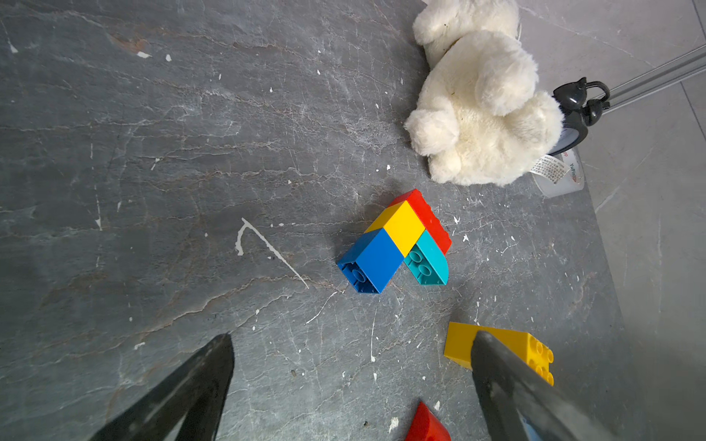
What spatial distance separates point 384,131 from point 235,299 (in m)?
0.212

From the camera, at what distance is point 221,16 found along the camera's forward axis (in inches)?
8.25

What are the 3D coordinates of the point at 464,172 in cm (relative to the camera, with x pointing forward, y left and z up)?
(28.6, -13.0, 4.2)

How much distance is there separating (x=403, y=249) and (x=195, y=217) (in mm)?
158

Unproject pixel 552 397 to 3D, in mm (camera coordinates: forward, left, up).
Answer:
(64, -52, -45)

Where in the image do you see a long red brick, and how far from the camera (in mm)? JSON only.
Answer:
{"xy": [428, 217], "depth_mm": 235}

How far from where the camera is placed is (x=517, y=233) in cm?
37.5

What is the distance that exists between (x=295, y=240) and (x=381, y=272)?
7.2cm

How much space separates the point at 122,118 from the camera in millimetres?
158

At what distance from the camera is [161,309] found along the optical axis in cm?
14.7

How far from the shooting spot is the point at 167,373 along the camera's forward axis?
142 mm

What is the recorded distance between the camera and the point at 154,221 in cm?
15.5

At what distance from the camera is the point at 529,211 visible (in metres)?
0.411

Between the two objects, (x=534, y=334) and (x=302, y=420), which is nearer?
(x=302, y=420)

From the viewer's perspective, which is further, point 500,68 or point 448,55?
point 448,55

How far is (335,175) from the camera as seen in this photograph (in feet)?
0.758

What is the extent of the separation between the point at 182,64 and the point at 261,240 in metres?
0.136

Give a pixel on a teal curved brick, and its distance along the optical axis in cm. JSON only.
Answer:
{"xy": [429, 259], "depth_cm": 22.3}

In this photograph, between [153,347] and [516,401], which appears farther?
[153,347]
